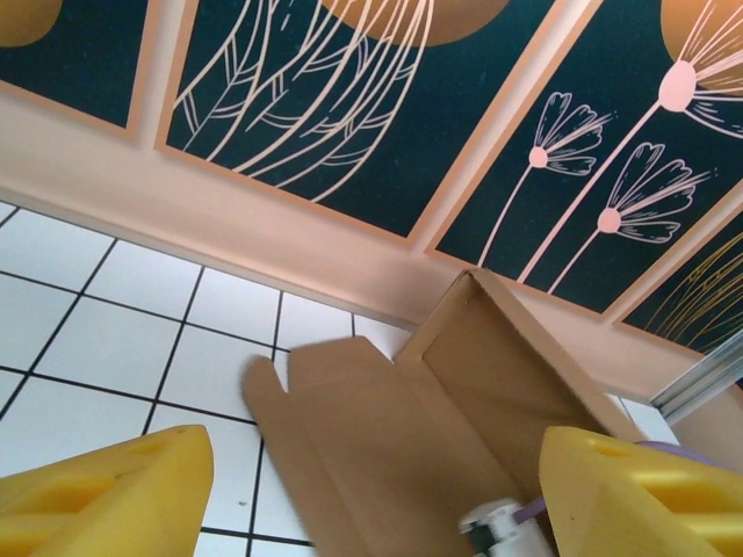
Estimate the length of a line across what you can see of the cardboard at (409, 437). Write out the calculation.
Actual size ~ 29.5 cm
Opposite edges: (289, 491), (576, 363)
Size in pixels = sqrt((576 - 289)**2 + (491 - 363)**2) = 314 px
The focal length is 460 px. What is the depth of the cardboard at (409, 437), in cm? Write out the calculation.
Distance from the camera = focal length * actual size / size in pixels = 460 * 29.5 / 314 = 43.2 cm
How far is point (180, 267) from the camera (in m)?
0.538
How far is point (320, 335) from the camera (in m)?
0.560
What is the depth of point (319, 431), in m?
0.458
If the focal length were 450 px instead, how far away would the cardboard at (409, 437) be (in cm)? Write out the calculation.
Distance from the camera = focal length * actual size / size in pixels = 450 * 29.5 / 314 = 42.3 cm
